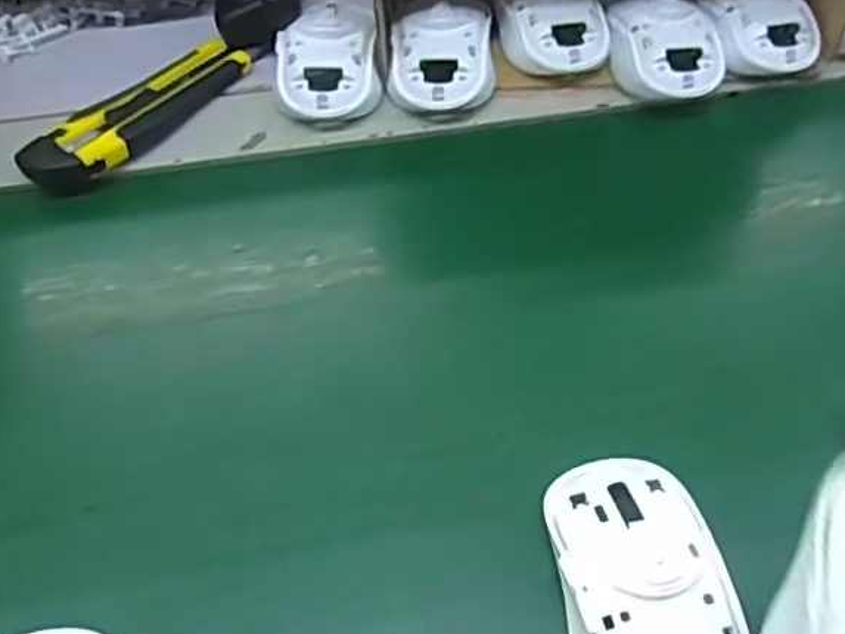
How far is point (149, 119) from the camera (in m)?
0.45
